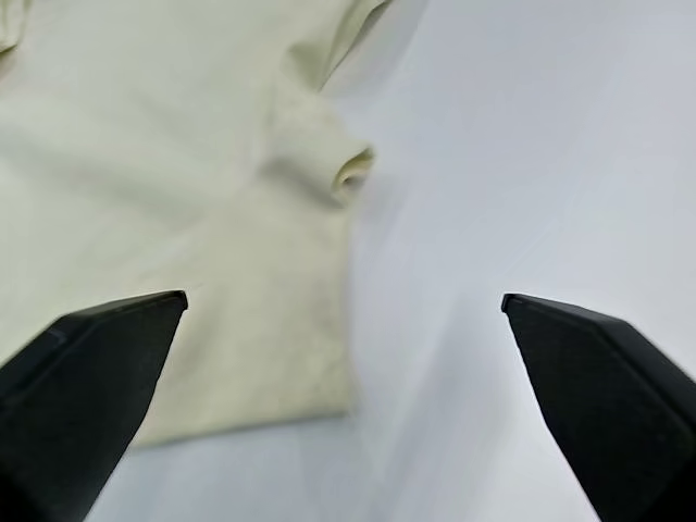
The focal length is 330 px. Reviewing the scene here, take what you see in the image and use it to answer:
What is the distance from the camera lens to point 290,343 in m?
0.144

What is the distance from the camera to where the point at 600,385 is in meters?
0.060

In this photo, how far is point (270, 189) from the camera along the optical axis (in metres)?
0.170

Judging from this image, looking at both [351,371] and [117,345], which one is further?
[351,371]

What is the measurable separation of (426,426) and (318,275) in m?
0.078

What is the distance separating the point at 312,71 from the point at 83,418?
0.627 ft

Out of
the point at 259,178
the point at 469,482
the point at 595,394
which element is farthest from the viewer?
the point at 259,178

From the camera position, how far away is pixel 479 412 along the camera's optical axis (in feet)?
0.415

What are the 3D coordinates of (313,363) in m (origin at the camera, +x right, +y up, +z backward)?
(-0.014, -0.036, -0.140)

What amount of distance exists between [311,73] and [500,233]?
0.135m

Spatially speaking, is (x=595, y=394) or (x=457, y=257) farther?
(x=457, y=257)

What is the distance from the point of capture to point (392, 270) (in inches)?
5.90

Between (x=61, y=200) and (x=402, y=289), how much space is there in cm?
20.2

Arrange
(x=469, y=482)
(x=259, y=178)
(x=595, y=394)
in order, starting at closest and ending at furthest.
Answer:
(x=595, y=394) < (x=469, y=482) < (x=259, y=178)

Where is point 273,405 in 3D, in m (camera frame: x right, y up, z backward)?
(-0.031, -0.052, -0.137)

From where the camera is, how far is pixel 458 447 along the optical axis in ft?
0.408

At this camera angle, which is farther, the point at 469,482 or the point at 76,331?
the point at 469,482

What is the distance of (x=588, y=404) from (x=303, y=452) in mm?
104

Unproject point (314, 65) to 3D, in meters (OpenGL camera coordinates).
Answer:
(-0.018, 0.120, -0.186)

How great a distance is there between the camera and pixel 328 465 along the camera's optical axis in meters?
0.129

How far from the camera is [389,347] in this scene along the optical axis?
14.0cm

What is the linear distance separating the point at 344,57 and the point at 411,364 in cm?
17.2

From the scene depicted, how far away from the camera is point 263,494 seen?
130mm
